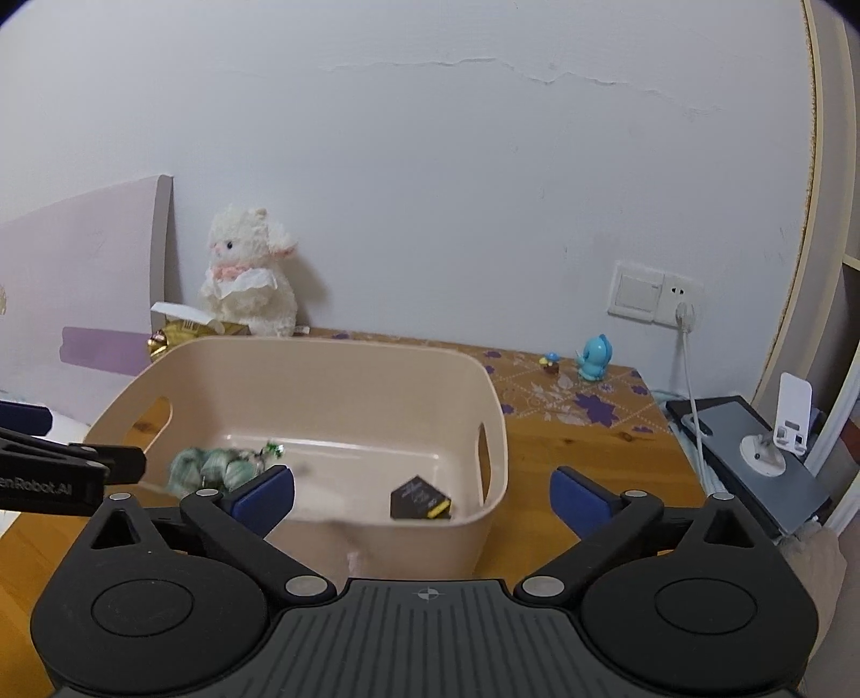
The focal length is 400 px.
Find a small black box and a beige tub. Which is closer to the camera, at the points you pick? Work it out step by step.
Small black box: pixel (416, 497), depth ≈ 30.8 cm
Beige tub: pixel (363, 417), depth ≈ 38.3 cm
Comparison: 30.8 < 38.3
Answer: small black box
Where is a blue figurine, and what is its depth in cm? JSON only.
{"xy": [595, 357], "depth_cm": 54.7}
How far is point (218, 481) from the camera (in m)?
0.281
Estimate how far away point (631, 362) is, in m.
0.623
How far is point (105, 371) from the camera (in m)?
0.639
